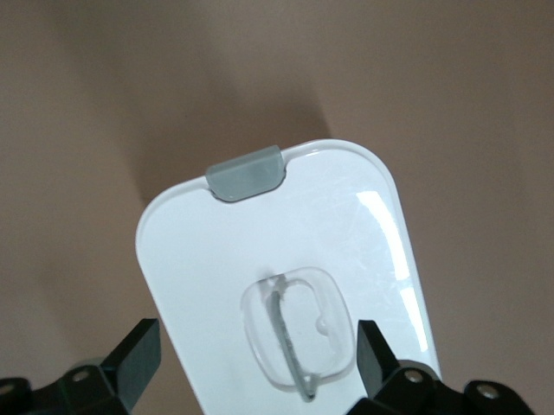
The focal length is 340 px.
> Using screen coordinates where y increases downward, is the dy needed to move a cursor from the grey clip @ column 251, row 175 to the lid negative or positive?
Positive.
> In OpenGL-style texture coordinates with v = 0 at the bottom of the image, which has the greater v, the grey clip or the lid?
The grey clip.
